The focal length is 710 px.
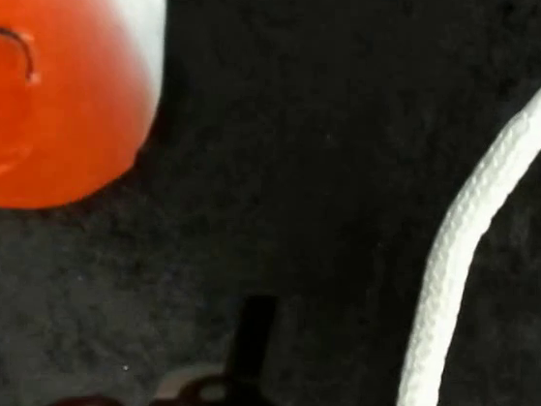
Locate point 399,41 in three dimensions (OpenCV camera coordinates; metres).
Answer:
(0.041, -0.052, 0.226)

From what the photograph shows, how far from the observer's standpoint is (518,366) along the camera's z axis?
24.8 centimetres

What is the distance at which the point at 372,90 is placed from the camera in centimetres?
22.8

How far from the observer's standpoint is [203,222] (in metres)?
0.230

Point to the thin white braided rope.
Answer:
(453, 262)

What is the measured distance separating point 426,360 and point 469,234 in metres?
0.046

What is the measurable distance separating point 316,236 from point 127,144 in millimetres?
77

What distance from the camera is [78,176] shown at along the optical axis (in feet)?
0.576

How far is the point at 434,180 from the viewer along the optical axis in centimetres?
23.4

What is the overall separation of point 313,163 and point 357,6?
0.051 meters

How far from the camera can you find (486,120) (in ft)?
0.763

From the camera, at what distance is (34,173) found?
16.7 centimetres

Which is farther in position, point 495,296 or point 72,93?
point 495,296

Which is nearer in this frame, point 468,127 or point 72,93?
point 72,93

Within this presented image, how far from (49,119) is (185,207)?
7.4 centimetres

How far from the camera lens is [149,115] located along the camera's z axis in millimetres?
185

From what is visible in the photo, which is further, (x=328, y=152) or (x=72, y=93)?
(x=328, y=152)

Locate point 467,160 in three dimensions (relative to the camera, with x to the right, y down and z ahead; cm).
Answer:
(6.7, -1.4, 23.4)
